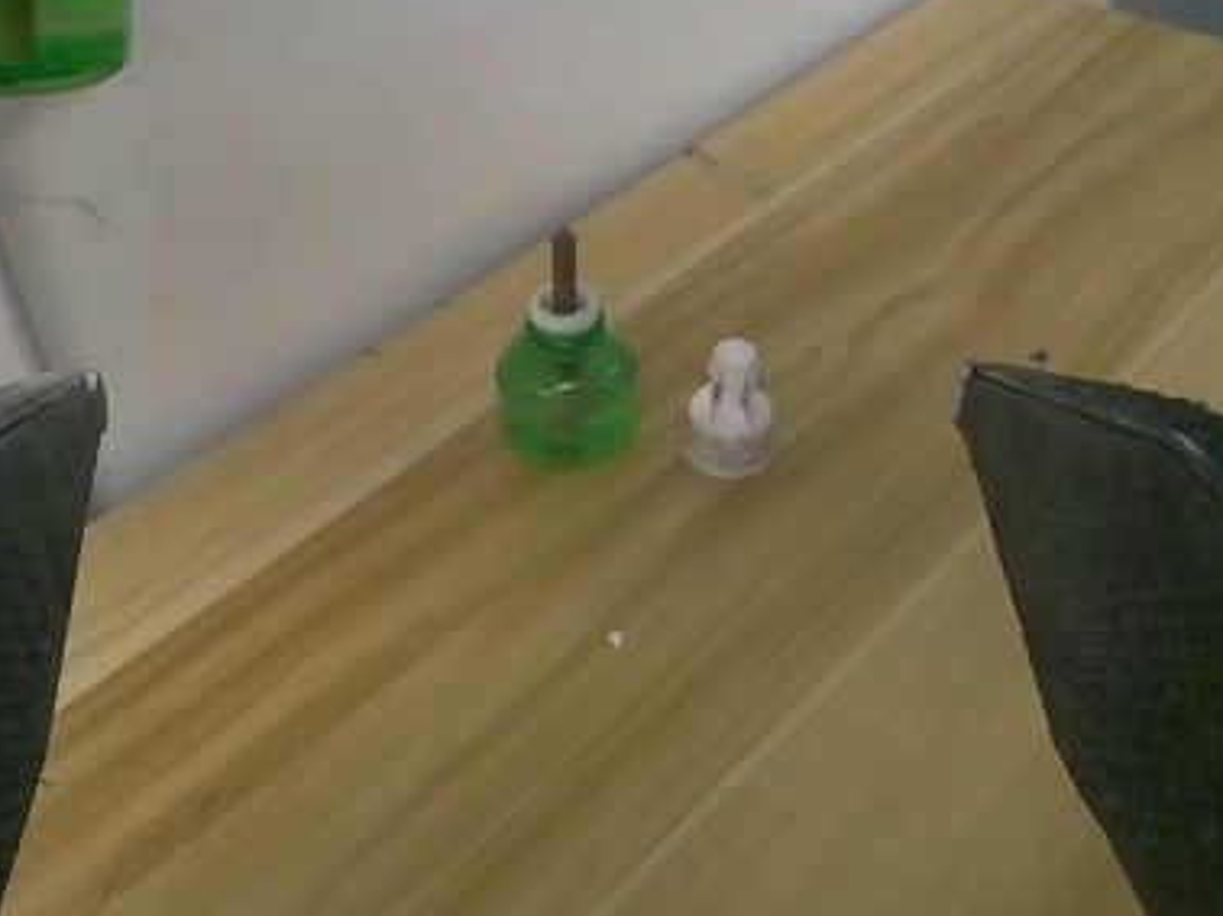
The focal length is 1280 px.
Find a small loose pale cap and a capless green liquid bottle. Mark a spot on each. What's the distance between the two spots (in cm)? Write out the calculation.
Small loose pale cap: at (726, 422), depth ~ 37.4 cm
Capless green liquid bottle: at (564, 386), depth ~ 38.4 cm
Difference in the image plane ~ 4.7 cm
Depth difference = 38.4 - 37.4 = 1.0 cm
Straight-line distance = sqrt(difference in the image plane**2 + depth difference**2) = sqrt(4.7**2 + 1.0**2) = 4.8 cm
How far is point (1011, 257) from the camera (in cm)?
45.1
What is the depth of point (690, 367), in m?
0.42
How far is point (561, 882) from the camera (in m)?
0.29
